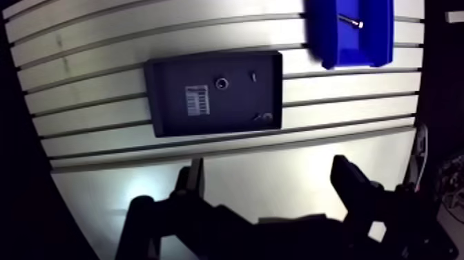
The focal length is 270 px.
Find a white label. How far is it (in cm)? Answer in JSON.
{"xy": [197, 96], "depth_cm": 42.6}
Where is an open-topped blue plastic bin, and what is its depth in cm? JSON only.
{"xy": [346, 45], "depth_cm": 39.5}
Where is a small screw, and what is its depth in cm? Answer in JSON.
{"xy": [356, 23], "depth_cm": 36.6}
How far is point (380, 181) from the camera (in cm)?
51.6
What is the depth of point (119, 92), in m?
0.42
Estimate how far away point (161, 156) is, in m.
0.48
